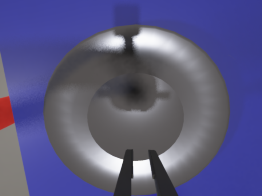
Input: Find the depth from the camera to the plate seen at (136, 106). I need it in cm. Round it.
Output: The camera is 18 cm from the plate seen at (136, 106).
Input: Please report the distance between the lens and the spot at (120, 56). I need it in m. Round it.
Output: I'd estimate 0.15 m.
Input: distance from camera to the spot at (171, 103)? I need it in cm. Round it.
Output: 18 cm from the camera.
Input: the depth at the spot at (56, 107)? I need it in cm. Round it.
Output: Estimated at 17 cm.
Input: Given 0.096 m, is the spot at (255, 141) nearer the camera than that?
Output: nope
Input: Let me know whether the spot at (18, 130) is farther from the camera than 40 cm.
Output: nope
